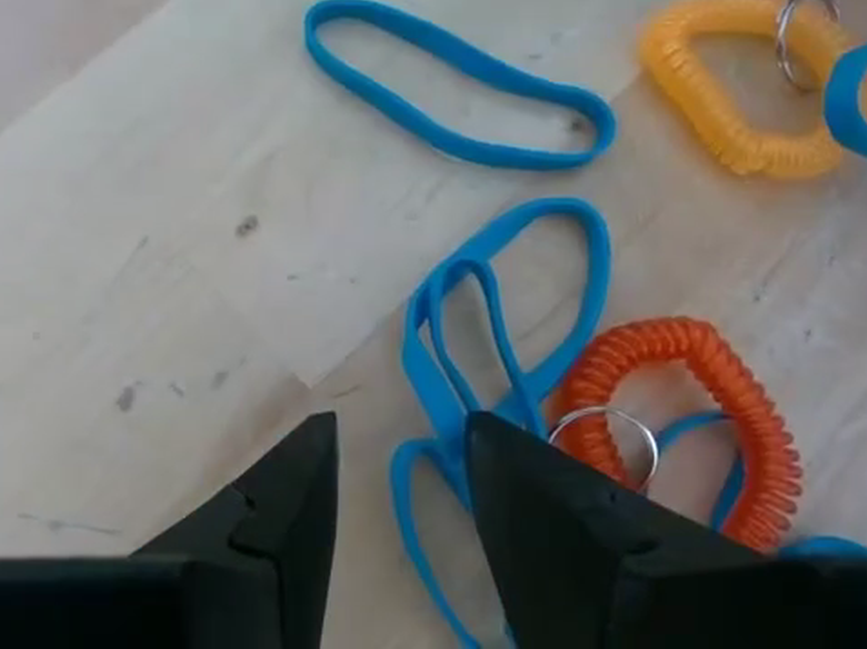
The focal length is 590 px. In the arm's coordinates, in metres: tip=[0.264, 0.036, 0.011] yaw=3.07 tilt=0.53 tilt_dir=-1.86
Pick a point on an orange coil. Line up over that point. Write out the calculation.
Orange coil: pixel (691, 422)
Going straight down, the gripper lands at: (384, 429)
Error right in the image ~ 0.070 m
Error up in the image ~ 0.002 m
Image right, in the arm's axes = (cos(yaw), sin(yaw)) = (cos(3.07), sin(3.07)) = (-0.997, 0.072)
Image up, in the arm's axes = (-sin(yaw), cos(yaw)) = (-0.072, -0.997)
Move = error right * image right + error up * image up = 0.070 * (-0.997, 0.072) + 0.002 * (-0.072, -0.997) = (-0.070, 0.003) m
New position = tip + move = (0.264, 0.036) + (-0.070, 0.003) = (0.194, 0.039) m
Distance to move = sqrt((-0.070)**2 + 0.003**2) = 0.070 m
Lined up already (within 0.02 m)? 0.070 >= 0.02, so no
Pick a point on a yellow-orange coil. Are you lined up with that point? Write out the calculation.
Yellow-orange coil: pixel (738, 86)
Going straight down, the gripper lands at: (384, 429)
Error right in the image ~ 0.092 m
Error up in the image ~ 0.086 m
Image right, in the arm's axes = (cos(yaw), sin(yaw)) = (cos(3.07), sin(3.07)) = (-0.997, 0.072)
Image up, in the arm's axes = (-sin(yaw), cos(yaw)) = (-0.072, -0.997)
Move = error right * image right + error up * image up = 0.092 * (-0.997, 0.072) + 0.086 * (-0.072, -0.997) = (-0.098, -0.079) m
New position = tip + move = (0.264, 0.036) + (-0.098, -0.079) = (0.166, -0.043) m
Distance to move = sqrt((-0.098)**2 + (-0.079)**2) = 0.126 m
Lined up (within 0.02 m)? 0.126 >= 0.02, so no
